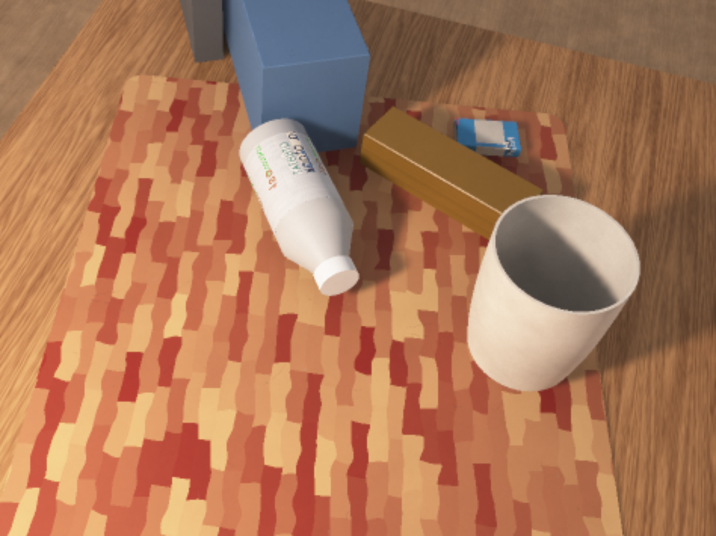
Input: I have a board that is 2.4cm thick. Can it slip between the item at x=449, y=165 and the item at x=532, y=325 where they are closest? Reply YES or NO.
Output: YES
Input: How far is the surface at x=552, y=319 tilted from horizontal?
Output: 90°
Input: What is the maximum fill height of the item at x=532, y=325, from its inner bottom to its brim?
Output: 11.1cm
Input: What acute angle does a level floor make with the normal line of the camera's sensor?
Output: 55°
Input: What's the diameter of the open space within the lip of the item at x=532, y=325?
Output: 8.7cm
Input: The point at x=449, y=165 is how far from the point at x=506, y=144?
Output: 8.1cm
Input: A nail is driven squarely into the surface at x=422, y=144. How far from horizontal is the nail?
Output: 90°
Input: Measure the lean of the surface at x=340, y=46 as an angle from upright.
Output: 90°
